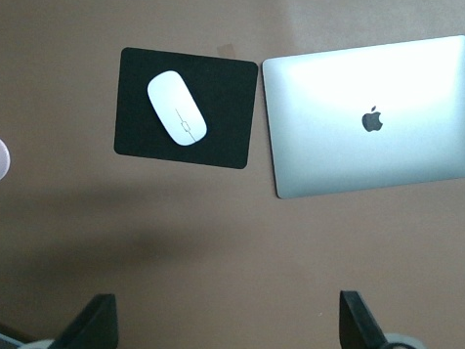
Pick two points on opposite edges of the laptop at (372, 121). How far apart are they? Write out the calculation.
Actual size: about 20.7 cm
Endpoints: (364, 48), (380, 185)
Apparent size = sqrt((380 - 364)^2 + (185 - 48)^2) = 138 px
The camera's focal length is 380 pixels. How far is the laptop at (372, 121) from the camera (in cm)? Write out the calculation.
Depth = focal length * actual size / apparent size = 380 * 20.7 / 138 = 57.0 cm
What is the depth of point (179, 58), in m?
0.562
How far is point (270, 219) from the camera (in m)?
0.592
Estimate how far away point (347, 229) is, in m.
0.592
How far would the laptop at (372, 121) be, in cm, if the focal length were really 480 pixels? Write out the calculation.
Depth = focal length * actual size / apparent size = 480 * 20.7 / 138 = 72.0 cm
